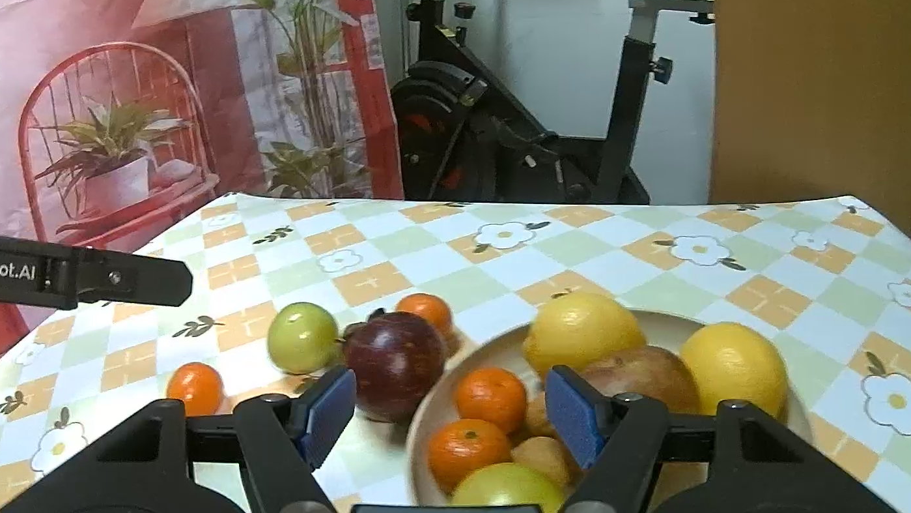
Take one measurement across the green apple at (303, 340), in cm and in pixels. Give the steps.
True size ≈ 4.7 cm
Opposite edges: (300, 302), (306, 375)
Size in pixels = √((306 − 300)² + (375 − 302)²) = 73 px
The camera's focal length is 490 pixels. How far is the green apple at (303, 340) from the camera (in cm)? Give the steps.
Depth = focal length × true size ÷ size in pixels = 490 × 4.7 ÷ 73 = 31.5 cm
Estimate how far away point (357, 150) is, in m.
1.216
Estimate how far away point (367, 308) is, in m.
0.372
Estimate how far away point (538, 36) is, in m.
1.294
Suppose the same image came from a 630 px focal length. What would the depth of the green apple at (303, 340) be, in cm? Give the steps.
Depth = focal length × true size ÷ size in pixels = 630 × 4.7 ÷ 73 = 40.6 cm
